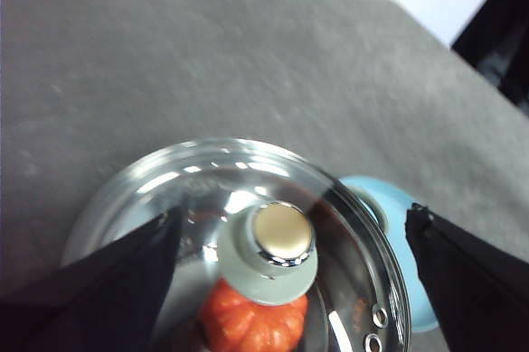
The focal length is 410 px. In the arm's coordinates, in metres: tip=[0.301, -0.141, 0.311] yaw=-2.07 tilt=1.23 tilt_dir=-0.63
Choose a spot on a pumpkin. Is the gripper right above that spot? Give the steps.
Pumpkin: at (254, 324)
Where the gripper would land: below the picture
Offset right in the picture: about 0.032 m
Offset up in the picture: about 0.044 m
Picture right, in the arm's axes = (cos(yaw), sin(yaw)) = (cos(-2.07), sin(-2.07)) = (-0.479, -0.878)
Picture up, in the arm's axes = (-sin(yaw), cos(yaw)) = (0.878, -0.479)
Move = offset right * picture right + offset up * picture up = 0.032 * (-0.479, -0.878) + 0.044 * (0.878, -0.479) = (0.023, -0.049) m
New position = tip + move = (0.301, -0.141) + (0.023, -0.049) = (0.324, -0.190) m
Distance to move = sqrt(0.023^2 + (-0.049)^2) = 0.054 m
Lined up (within 0.02 m)? 0.054 >= 0.02, so no
